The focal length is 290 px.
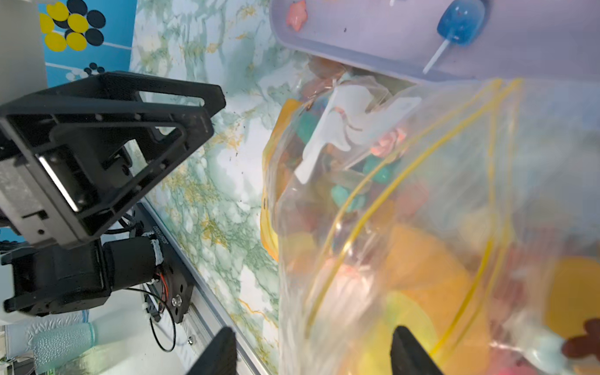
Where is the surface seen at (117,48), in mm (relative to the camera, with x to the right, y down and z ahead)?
(-350, -251, 558)

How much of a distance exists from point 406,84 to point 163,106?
0.144 metres

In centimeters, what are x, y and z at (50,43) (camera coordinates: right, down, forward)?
(-42.1, -22.8, 49.4)

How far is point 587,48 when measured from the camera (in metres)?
0.128

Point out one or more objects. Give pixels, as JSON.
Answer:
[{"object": "bag", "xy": [414, 238]}]

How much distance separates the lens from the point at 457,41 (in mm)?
158

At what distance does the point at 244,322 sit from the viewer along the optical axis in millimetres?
310

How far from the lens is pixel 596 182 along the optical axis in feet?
0.424

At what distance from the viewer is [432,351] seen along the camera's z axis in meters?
0.125

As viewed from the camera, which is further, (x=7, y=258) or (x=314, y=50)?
(x=7, y=258)

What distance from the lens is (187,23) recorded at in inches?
14.76

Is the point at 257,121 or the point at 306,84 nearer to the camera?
the point at 306,84

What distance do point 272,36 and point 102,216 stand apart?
0.652 feet

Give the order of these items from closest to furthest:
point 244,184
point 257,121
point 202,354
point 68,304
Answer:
point 202,354, point 257,121, point 244,184, point 68,304

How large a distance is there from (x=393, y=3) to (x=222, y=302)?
0.317 meters

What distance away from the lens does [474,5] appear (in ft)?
0.502

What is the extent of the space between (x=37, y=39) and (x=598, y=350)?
0.935 ft

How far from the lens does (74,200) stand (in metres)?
0.145
